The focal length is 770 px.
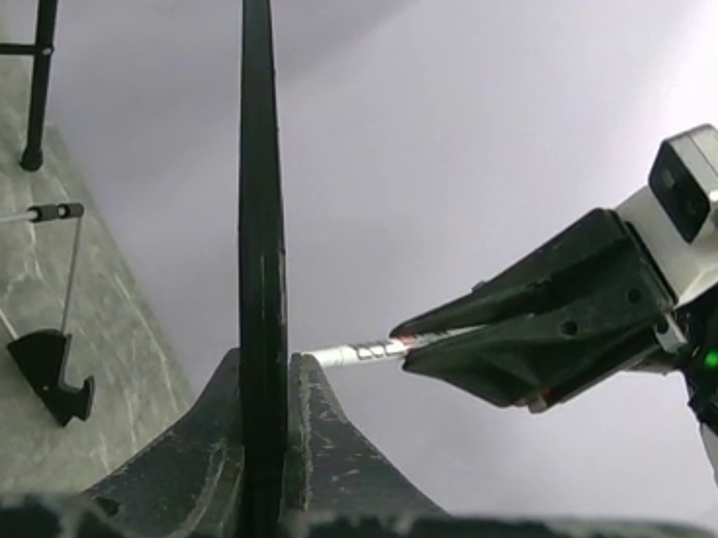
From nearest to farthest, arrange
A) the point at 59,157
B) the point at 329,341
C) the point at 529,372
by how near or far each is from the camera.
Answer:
the point at 529,372 < the point at 59,157 < the point at 329,341

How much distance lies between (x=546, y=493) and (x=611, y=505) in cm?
6.8

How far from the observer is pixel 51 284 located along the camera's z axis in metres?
0.62

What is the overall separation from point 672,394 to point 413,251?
305 mm

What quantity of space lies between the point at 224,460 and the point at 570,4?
79.2cm

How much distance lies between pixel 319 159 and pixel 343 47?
0.12 meters

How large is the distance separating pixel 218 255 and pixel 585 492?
0.47 meters

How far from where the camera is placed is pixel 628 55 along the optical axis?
31.10 inches

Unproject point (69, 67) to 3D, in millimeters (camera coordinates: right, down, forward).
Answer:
(-318, -221, 823)

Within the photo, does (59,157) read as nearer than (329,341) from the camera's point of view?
Yes

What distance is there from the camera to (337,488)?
0.08 metres

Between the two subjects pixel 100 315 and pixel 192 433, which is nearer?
pixel 192 433

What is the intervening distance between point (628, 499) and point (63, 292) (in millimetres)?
607

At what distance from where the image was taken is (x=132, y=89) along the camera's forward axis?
0.82m

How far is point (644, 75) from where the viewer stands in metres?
0.79

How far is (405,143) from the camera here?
808 millimetres

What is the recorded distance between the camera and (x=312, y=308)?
32.45 inches

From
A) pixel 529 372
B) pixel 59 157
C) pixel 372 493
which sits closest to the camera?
pixel 372 493

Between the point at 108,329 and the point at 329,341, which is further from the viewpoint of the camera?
the point at 329,341

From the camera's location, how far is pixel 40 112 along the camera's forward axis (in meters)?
0.61

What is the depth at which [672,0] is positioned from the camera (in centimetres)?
78.5

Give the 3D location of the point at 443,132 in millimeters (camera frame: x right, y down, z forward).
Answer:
(86, -142, 805)

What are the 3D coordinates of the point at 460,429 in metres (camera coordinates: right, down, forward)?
(0.107, 0.171, 0.823)
